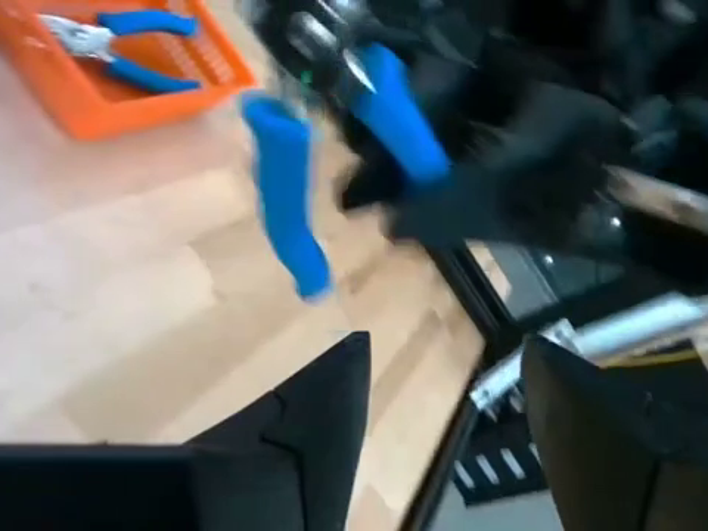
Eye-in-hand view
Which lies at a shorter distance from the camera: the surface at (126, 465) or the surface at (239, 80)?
The surface at (126, 465).
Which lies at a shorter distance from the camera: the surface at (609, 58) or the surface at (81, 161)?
The surface at (609, 58).
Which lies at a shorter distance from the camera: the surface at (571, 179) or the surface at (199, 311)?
The surface at (571, 179).
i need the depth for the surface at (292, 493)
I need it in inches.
2.2 inches.
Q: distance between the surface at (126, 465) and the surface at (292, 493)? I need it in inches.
1.0 inches.
